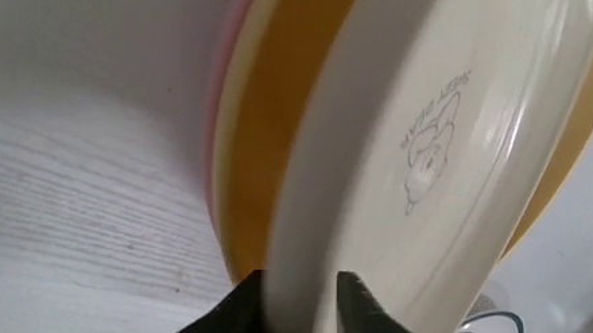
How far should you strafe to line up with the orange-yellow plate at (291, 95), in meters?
0.002 meters to the left
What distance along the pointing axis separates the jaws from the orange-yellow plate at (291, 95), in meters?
0.033 meters
